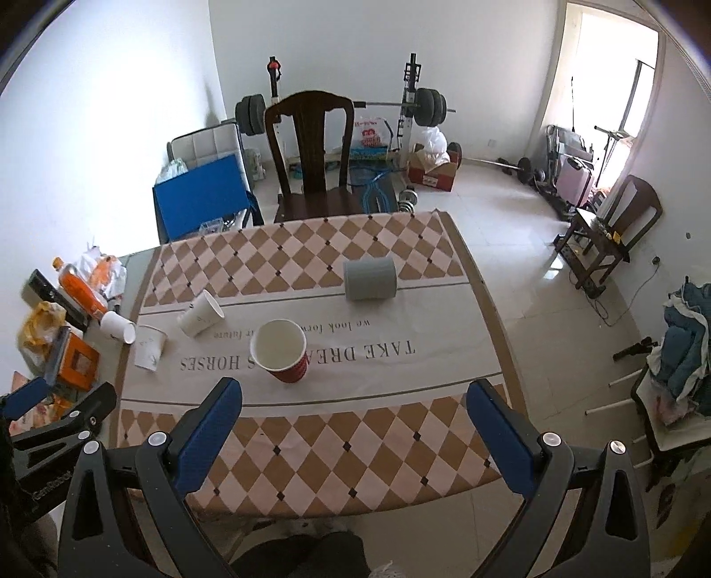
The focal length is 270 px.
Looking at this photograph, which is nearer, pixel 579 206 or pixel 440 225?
pixel 440 225

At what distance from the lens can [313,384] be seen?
1.598ft

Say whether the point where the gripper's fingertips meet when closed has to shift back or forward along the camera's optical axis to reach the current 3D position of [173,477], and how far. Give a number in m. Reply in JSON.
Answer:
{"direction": "back", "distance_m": 0.072}

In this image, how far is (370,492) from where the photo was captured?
0.38 m

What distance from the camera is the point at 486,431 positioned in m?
0.09

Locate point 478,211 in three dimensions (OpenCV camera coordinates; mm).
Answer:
(1007, -726, 1955)

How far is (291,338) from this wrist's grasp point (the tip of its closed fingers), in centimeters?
32.3

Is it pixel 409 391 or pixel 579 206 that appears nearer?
pixel 409 391

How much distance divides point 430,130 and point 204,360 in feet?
7.05

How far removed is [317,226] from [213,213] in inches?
30.12

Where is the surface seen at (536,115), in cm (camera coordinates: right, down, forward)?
(192.3, -196.2, 188.7)

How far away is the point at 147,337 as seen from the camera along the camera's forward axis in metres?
0.46

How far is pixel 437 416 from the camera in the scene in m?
0.45

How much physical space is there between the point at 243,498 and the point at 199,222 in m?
1.20

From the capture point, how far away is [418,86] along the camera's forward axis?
175.9 centimetres

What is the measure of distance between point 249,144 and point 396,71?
142.0 centimetres

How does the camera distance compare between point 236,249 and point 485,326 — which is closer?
point 485,326

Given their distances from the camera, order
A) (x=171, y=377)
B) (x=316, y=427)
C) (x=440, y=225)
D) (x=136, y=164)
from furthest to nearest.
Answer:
(x=136, y=164) → (x=440, y=225) → (x=171, y=377) → (x=316, y=427)

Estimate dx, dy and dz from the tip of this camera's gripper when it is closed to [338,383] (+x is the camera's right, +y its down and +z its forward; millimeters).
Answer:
(-28, 113, 360)

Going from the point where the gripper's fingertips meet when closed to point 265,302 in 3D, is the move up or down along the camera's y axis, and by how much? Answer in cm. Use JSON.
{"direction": "up", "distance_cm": 3.6}

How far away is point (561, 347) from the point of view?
1.28m

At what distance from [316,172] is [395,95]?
1.33m

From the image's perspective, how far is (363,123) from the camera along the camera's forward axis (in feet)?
5.75

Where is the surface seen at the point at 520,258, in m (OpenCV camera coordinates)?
(1.190, -0.316, 1.681)

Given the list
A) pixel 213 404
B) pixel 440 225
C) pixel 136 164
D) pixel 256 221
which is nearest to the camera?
pixel 213 404

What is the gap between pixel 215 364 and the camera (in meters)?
0.50

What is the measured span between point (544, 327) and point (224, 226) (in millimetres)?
1850
